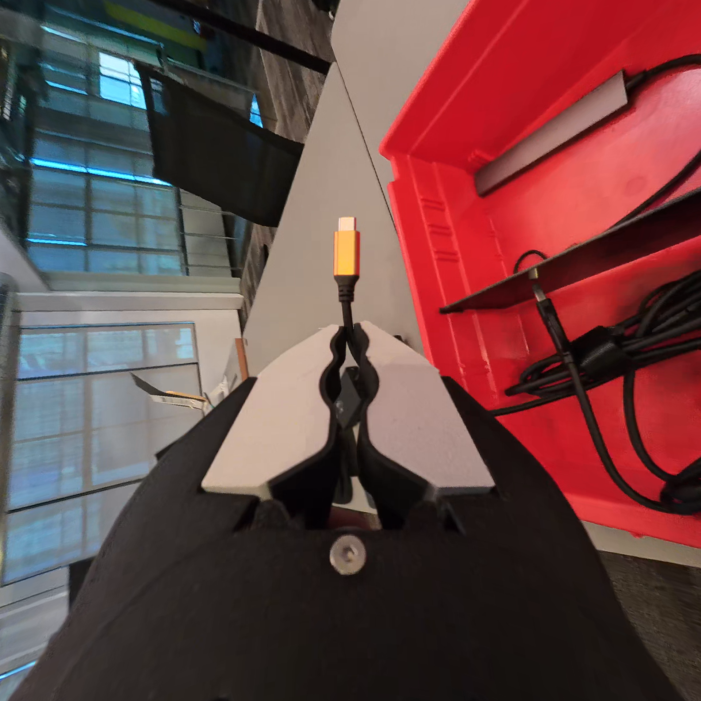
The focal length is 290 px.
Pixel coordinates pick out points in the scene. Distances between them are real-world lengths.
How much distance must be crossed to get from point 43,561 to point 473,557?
16.757ft

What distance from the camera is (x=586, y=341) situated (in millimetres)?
158

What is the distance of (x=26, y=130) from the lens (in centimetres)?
412.6

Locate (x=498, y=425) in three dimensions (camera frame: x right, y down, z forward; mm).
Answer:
(39, 20, 77)

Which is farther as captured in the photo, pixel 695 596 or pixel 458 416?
pixel 695 596

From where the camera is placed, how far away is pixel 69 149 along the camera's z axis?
14.578 feet

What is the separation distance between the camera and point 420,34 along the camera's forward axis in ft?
1.070

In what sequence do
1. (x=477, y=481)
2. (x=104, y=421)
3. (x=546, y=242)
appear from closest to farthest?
1. (x=477, y=481)
2. (x=546, y=242)
3. (x=104, y=421)

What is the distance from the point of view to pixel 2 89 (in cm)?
365.1

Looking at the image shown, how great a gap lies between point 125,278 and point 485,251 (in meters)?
5.385

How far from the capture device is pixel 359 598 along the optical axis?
0.044 m

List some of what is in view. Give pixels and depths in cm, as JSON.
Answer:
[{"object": "grey bar-shaped hub", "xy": [550, 140], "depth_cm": 21.4}, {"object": "red bin", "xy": [428, 212], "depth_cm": 24.3}, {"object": "black divider", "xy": [576, 269], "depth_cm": 17.7}]

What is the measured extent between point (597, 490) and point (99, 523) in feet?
16.244

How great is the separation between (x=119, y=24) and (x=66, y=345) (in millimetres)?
4253

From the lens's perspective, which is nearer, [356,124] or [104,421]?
[356,124]

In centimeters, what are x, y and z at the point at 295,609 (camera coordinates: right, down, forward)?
(-0.8, 3.8, 4.3)

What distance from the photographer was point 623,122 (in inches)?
7.29

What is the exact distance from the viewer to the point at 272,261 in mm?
932
